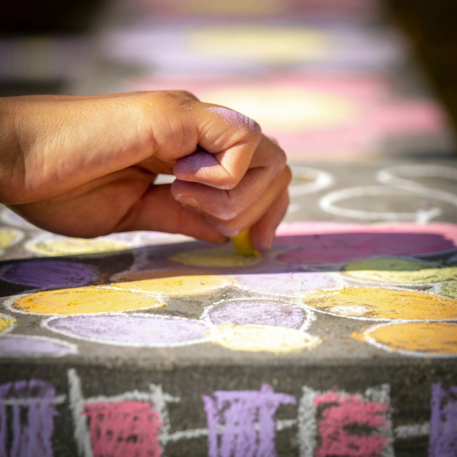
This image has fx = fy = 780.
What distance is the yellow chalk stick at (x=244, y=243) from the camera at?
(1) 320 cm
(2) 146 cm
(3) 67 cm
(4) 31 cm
4
